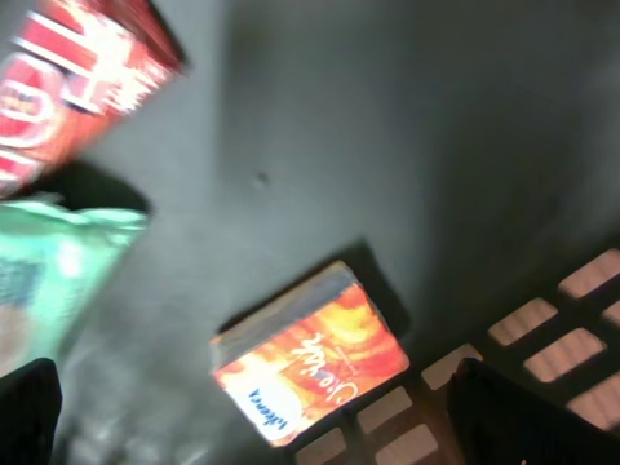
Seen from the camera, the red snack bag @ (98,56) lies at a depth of 6.0in.
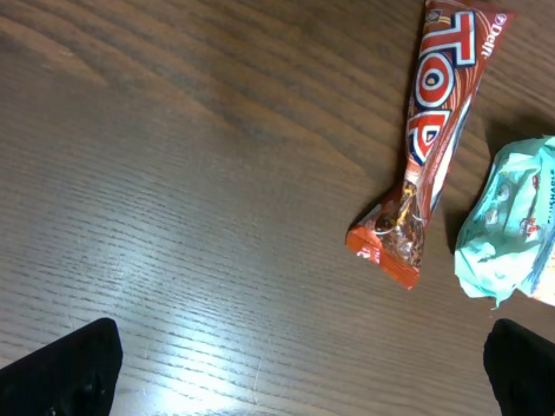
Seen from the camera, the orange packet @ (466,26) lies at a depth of 8.4in.
